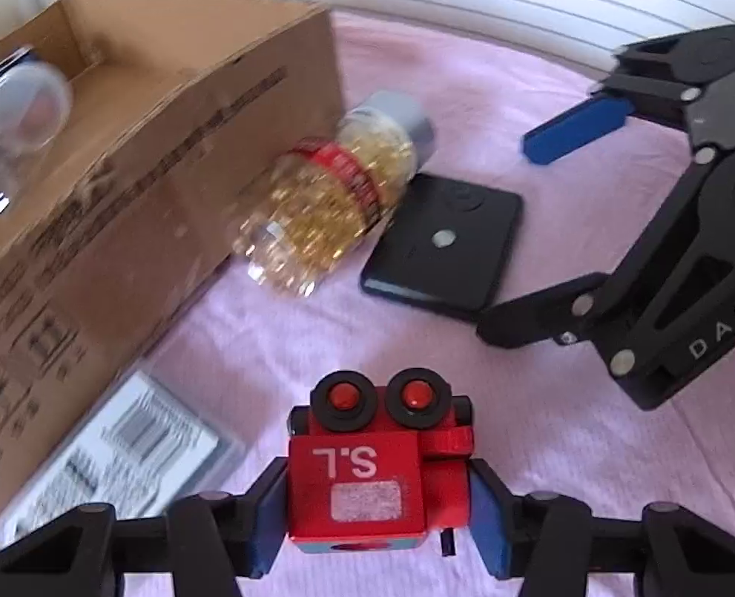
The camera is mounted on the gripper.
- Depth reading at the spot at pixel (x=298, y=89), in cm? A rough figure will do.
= 21
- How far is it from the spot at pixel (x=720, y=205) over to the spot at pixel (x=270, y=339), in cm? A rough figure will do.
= 16
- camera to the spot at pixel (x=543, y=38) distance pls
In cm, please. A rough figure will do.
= 49
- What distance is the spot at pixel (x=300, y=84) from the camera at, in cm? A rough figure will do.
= 21
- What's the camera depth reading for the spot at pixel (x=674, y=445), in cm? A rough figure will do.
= 16
